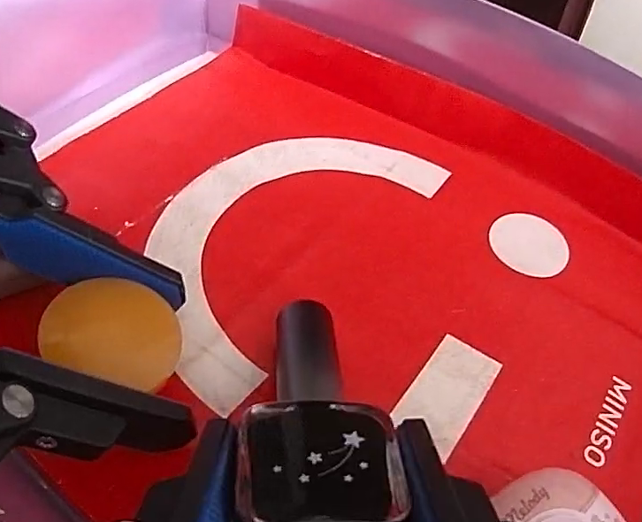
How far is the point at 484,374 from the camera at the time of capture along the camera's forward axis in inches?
6.13

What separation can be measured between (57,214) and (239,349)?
64 millimetres

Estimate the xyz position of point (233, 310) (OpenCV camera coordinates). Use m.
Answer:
(-0.027, 0.015, 0.163)

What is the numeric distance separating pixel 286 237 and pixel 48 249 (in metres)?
0.08

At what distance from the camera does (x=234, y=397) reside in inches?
5.64

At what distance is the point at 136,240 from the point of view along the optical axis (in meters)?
0.18

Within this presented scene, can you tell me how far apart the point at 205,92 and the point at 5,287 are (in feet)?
0.45

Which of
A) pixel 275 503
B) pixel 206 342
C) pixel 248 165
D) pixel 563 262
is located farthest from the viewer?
pixel 248 165

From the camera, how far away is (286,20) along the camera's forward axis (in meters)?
0.24

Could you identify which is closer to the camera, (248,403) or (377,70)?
(248,403)

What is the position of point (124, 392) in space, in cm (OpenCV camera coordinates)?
(-4.3, 2.8, 11.1)

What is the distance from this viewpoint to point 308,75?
0.25 m

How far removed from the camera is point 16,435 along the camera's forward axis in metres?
0.09

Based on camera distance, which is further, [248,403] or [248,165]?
[248,165]

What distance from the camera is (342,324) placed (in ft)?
0.54

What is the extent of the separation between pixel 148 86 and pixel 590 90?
0.20 m

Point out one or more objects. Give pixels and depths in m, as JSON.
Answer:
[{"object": "dark nail polish bottle", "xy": [319, 484], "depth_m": 0.097}, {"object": "pale round case", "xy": [563, 516], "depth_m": 0.102}]

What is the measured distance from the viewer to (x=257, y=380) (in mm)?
148
